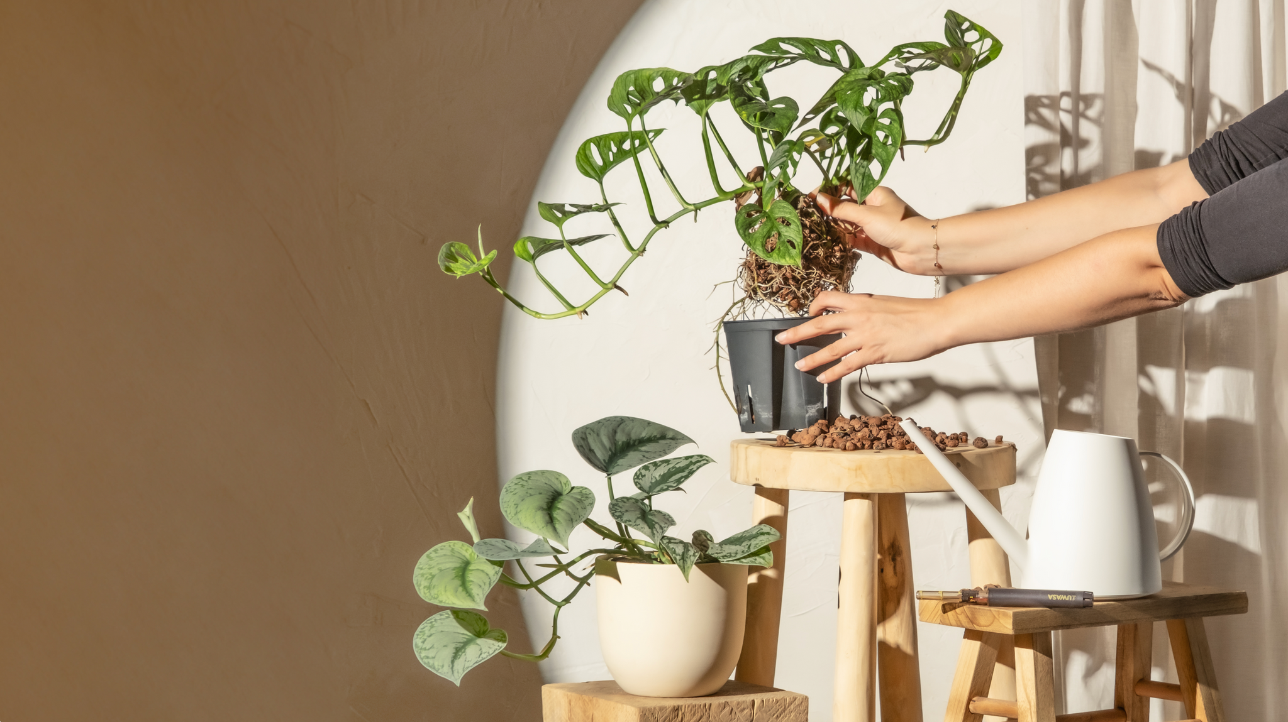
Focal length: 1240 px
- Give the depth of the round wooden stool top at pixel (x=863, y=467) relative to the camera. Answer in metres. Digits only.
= 1.31
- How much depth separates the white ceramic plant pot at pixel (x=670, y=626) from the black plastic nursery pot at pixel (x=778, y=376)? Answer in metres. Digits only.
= 0.20
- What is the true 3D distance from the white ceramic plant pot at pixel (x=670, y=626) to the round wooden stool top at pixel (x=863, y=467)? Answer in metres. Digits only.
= 0.27
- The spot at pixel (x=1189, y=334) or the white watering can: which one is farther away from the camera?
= spot at pixel (x=1189, y=334)
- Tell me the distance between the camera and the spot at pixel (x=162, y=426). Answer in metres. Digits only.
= 1.42
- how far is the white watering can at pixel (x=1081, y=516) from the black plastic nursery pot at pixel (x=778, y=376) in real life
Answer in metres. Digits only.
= 0.36
